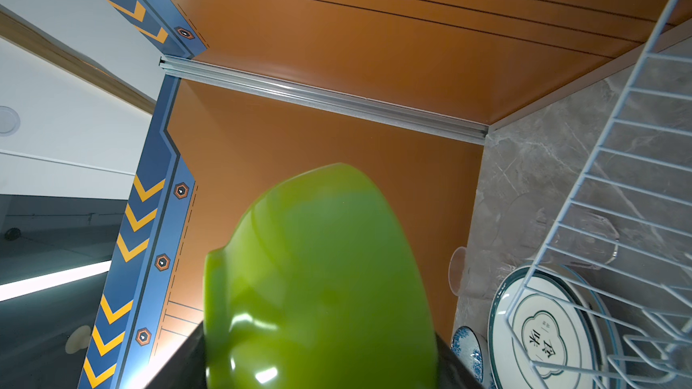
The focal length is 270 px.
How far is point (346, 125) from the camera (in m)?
0.78
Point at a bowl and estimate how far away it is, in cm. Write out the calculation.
Pixel: (314, 277)
Edge pixels: (204, 294), (425, 294)
Span in pixels = 425 - 204 = 221 px
Actual span ≈ 6.6 cm
Depth = focal length × actual span / span in pixels = 270 × 6.6 / 221 = 8.1 cm
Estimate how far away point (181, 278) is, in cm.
76.9
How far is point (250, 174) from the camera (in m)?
0.79
